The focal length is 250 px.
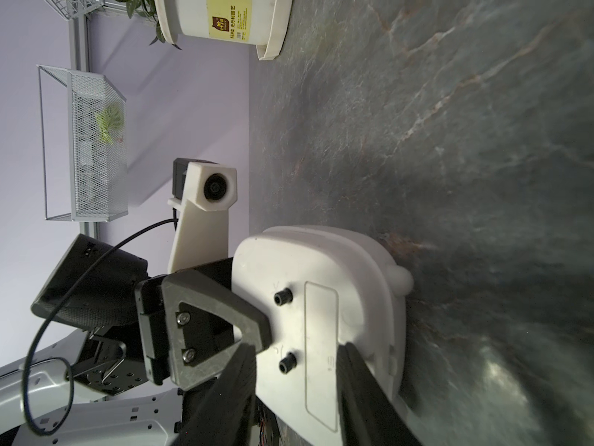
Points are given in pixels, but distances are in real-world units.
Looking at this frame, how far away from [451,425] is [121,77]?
2.585 ft

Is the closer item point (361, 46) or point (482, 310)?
point (482, 310)

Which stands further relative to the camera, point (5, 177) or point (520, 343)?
point (5, 177)

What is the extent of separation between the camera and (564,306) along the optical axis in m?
0.066

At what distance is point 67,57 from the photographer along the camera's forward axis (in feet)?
1.794

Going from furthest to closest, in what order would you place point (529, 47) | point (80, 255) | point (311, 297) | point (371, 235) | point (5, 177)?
point (5, 177) → point (80, 255) → point (371, 235) → point (311, 297) → point (529, 47)

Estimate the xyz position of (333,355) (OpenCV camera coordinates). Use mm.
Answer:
(14, 50, 102)

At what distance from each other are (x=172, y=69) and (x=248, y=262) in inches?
26.60

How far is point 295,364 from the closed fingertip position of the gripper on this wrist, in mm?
22

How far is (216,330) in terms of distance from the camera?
17.1 centimetres

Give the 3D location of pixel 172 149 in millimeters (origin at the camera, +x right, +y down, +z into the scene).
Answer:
(-320, -177, 630)

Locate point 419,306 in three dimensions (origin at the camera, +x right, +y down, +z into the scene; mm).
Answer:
(54, 34, 112)

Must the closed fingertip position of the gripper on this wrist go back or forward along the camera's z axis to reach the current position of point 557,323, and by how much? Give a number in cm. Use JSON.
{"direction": "back", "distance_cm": 2.9}

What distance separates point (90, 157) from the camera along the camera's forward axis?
0.475 meters

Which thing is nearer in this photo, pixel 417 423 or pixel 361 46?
pixel 417 423

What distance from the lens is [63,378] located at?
24.4cm

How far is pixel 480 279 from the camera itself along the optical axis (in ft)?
0.283

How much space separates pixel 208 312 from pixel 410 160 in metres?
0.143

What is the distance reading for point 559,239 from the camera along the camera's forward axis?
6.7cm

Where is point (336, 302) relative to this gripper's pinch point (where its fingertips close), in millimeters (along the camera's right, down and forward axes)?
(16, -19, 3)

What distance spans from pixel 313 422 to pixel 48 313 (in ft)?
0.691

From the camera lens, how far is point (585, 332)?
2.47 inches

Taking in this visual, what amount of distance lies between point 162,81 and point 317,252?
700mm

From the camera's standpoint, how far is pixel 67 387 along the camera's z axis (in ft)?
0.797

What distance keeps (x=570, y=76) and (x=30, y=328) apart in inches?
35.48

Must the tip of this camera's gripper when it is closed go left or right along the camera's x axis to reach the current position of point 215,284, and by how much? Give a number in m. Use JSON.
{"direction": "left", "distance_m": 0.048}

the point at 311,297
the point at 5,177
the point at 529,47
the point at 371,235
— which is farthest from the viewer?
the point at 5,177
